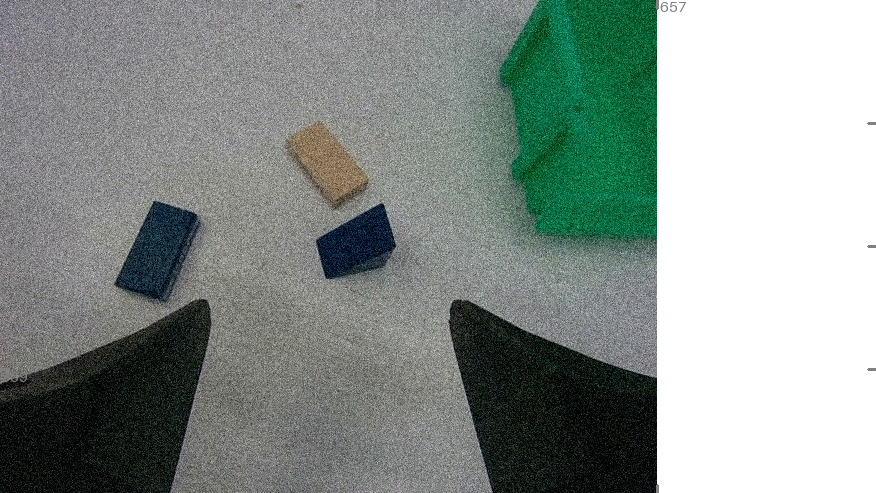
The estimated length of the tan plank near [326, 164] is 6.0 centimetres.
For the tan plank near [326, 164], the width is 3.1 centimetres.
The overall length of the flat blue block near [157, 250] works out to 5.8 centimetres.
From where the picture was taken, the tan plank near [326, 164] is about 27.4 centimetres away.
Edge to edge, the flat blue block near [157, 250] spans 3.2 centimetres.
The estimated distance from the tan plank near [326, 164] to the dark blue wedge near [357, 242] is 6.3 centimetres.
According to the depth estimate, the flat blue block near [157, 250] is 24.8 centimetres from the camera.
